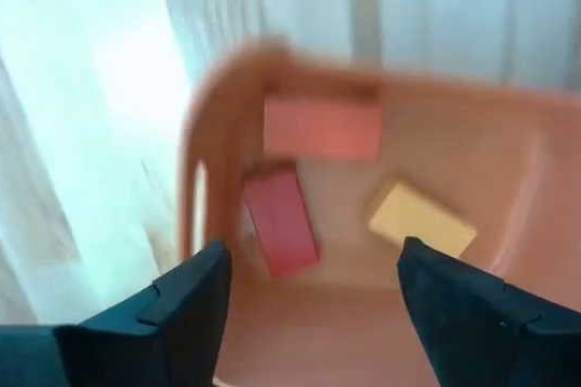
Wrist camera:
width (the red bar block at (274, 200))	1.3 inches
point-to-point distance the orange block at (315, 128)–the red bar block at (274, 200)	1.8 inches
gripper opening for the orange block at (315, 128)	1.2 inches
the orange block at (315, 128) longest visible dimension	2.4 inches
